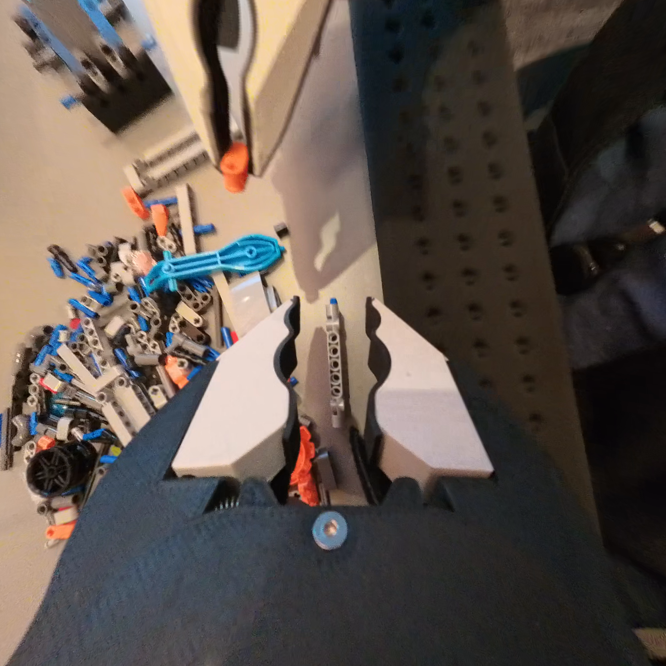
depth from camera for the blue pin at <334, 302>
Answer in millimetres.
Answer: I'd say 177mm.
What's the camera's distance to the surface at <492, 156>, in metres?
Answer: Somewhere near 0.174m.
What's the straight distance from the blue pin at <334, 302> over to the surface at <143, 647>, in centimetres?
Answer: About 15.4cm, straight-line.
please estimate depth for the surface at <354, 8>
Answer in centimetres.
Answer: Close to 19.9cm.
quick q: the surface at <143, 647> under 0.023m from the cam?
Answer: no
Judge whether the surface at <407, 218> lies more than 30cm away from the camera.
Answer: no
